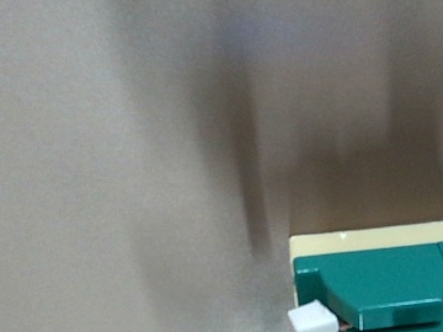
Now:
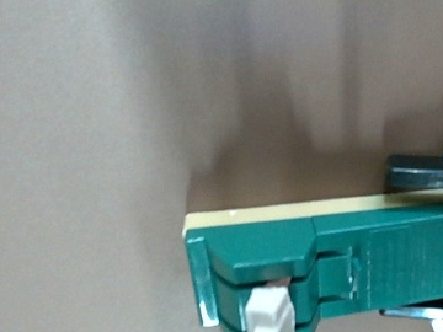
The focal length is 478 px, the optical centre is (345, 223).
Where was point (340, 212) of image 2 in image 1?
out of view
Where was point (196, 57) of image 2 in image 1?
[309, 57]
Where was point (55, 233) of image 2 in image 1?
[148, 258]
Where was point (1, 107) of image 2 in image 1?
[93, 121]
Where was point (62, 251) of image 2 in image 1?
[153, 278]
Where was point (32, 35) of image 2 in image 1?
[128, 37]
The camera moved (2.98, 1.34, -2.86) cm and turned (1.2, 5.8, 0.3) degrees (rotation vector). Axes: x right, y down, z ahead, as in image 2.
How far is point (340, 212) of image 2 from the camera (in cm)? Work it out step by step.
In image 1: out of view, so can't triangulate
Depth ≈ 20.5 cm
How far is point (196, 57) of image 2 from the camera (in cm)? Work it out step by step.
In image 1: (309, 57)
Lens distortion: small
With the camera's turn undone = (309, 57) rotated by (-1.2, -5.8, -0.3) degrees = (259, 66)
Disparity in x = 259 - 196 = 63 px
Pixels from centre = 259 - 345 = -86 px
Depth = (focal length * move right - pixels from centre * move ahead) / disparity = (478 * 2.98 - (-86) * (-2.86)) / 63 = (1424.44 - 245.96) / 63 = 1178.48 / 63 = 18.7 cm
